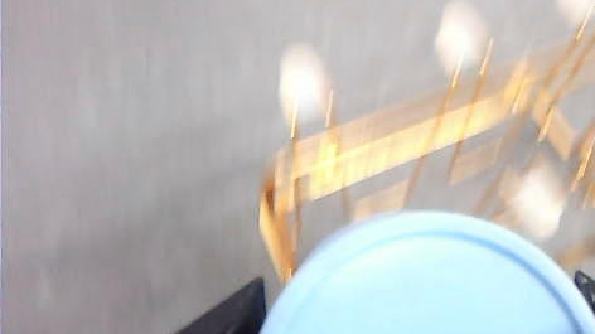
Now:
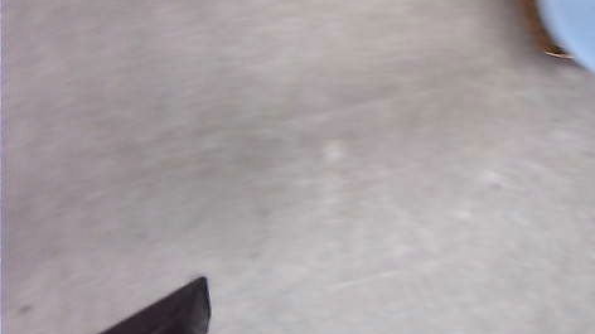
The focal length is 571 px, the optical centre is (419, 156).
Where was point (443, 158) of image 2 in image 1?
out of view
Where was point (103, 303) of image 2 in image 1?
out of view
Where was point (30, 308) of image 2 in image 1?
out of view
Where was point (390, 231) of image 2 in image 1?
out of view
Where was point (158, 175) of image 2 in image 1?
out of view
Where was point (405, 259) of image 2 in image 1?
out of view
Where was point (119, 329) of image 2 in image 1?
on the gripper
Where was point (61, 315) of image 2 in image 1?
out of view
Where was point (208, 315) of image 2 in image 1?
on the gripper
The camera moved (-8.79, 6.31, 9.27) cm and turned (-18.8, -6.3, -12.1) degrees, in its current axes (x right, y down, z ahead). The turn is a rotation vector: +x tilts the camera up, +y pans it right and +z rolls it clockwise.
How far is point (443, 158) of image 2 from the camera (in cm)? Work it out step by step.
In image 1: out of view, so can't triangulate
Depth by eye ≈ 28.2 cm
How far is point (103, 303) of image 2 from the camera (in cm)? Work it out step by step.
In image 1: out of view, so can't triangulate
Depth by eye ≈ 26.0 cm
